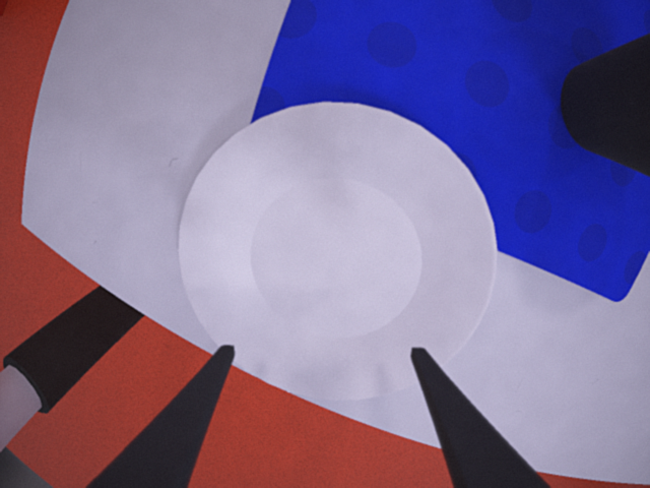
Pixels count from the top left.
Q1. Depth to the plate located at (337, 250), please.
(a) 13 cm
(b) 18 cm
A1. b

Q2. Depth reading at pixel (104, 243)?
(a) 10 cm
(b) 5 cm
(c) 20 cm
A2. c

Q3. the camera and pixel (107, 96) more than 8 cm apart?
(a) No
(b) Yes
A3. b

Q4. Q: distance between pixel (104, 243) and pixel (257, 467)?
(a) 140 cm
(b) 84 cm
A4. a

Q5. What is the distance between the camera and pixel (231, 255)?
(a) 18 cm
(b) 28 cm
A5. a

